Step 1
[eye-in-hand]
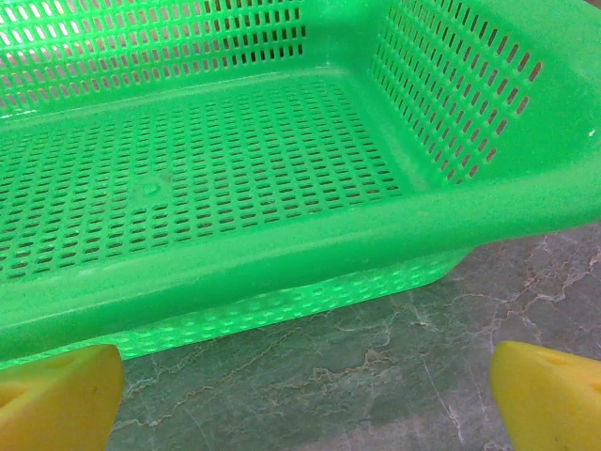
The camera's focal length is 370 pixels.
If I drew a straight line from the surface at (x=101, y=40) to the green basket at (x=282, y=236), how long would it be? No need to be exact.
250 mm
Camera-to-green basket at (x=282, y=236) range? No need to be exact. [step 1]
70 mm
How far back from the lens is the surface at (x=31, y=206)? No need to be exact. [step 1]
208 mm
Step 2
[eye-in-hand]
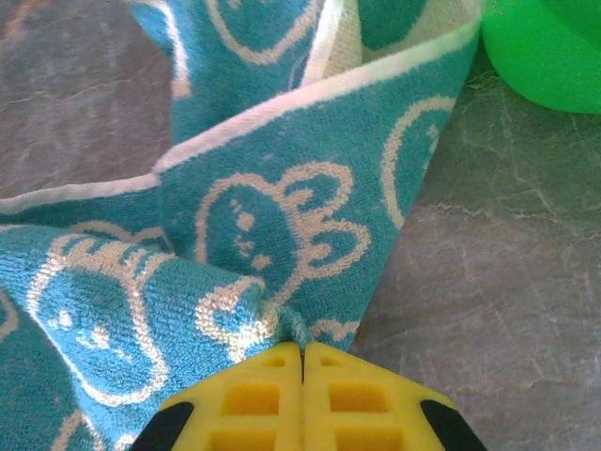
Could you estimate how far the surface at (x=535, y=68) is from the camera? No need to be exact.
114 mm
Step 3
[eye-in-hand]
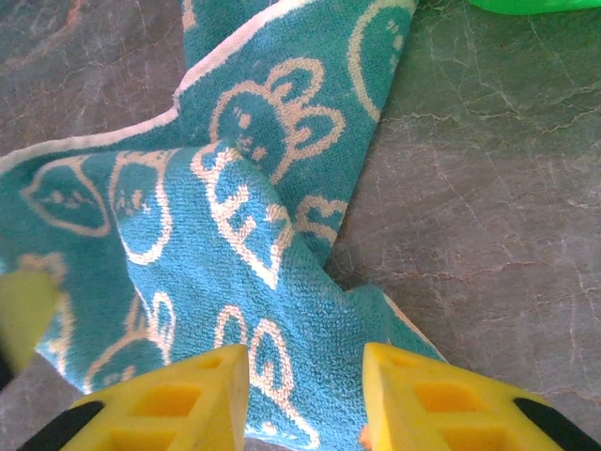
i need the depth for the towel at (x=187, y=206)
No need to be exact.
135 mm
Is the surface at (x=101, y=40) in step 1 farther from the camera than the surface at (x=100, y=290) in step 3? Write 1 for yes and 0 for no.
1
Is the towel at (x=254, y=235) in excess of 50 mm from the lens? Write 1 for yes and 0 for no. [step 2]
1
